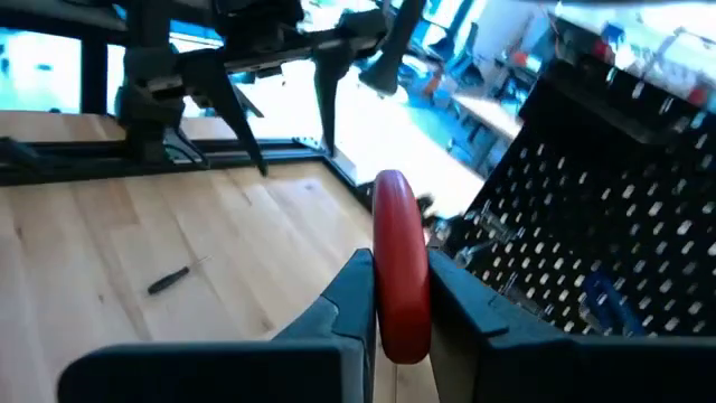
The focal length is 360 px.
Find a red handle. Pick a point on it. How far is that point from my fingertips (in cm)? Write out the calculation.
Where the fingertips would meet: at (400, 263), depth ≈ 10.9 cm
Red handle: at (398, 241), depth ≈ 9.3 cm
Forward = object depth - fingertip depth = 9.3 - 10.9 = -1.6 cm
Right of the fingertips ≈ -0.2 cm
Down from the fingertips ≈ -0.8 cm
Total distance = √(forward² + right² + down²) = √((-1.6)² + (-0.2)² + (-0.8)²) = 1.8 cm
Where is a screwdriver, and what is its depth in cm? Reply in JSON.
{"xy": [170, 279], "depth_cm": 45.9}
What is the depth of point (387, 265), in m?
0.089
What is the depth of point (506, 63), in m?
3.567
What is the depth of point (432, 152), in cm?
133.6
